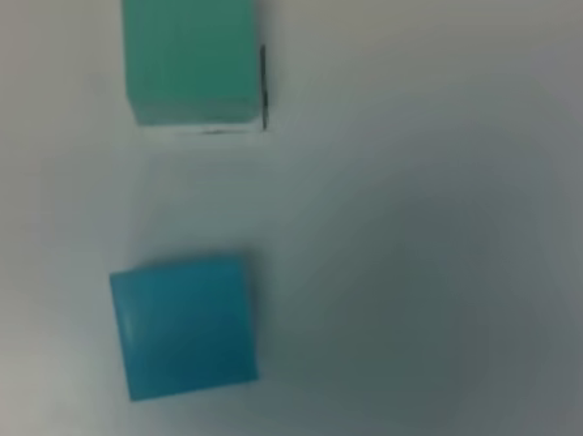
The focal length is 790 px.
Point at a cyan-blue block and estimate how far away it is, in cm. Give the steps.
Location: (184, 327)
Edge pixels: (119, 337), (249, 316)
Span in pixels = √((249 - 119)² + (337 - 316)²) = 132 px
Actual span ≈ 4.0 cm
Distance from the camera = focal length · actual span / span in pixels = 790 · 4.0 / 132 = 23.9 cm
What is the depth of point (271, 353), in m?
0.285
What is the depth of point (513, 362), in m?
0.296
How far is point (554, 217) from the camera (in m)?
0.300
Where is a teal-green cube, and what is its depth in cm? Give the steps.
Location: (191, 39)
Edge pixels: (126, 58), (259, 58)
Span in pixels = 259 - 126 = 133 px
Actual span ≈ 4.1 cm
Distance from the camera = focal length · actual span / span in pixels = 790 · 4.1 / 133 = 24.4 cm
